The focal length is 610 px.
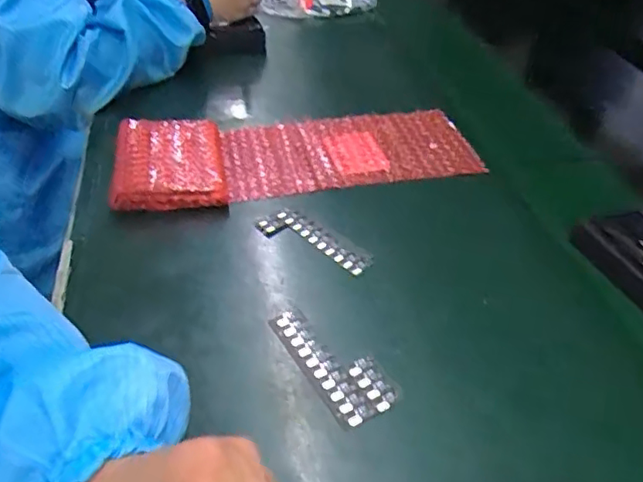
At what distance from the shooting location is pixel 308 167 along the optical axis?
1.858 feet

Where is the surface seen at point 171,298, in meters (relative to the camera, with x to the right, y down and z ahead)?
(-0.109, 0.042, 0.443)

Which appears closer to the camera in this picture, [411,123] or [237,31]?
[411,123]

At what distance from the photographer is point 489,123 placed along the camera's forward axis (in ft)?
3.413

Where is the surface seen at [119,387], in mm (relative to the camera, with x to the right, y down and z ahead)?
(-99, 72, 297)

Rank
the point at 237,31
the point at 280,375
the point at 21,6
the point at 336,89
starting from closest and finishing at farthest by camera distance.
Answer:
the point at 280,375 < the point at 21,6 < the point at 237,31 < the point at 336,89

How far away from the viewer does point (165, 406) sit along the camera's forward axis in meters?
0.304

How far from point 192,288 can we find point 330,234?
0.120 m

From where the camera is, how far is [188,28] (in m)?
0.692

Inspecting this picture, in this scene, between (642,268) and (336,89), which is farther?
(336,89)

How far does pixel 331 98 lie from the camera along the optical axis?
0.908 meters

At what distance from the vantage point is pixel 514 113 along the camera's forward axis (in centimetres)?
97.7

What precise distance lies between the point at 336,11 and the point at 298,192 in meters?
0.469

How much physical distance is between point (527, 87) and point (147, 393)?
0.836 metres

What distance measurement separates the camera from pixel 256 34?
2.619 feet

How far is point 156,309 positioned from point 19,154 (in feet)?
1.420

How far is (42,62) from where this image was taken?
603 millimetres

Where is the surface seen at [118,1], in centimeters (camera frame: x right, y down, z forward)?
(-21.8, -25.7, 65.3)

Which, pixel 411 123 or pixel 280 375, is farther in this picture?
pixel 411 123

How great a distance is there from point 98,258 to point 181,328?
0.105 meters

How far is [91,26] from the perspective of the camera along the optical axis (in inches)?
24.72

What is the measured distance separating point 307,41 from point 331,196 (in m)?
0.432

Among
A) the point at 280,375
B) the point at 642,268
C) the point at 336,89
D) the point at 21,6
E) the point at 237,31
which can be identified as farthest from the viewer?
the point at 336,89
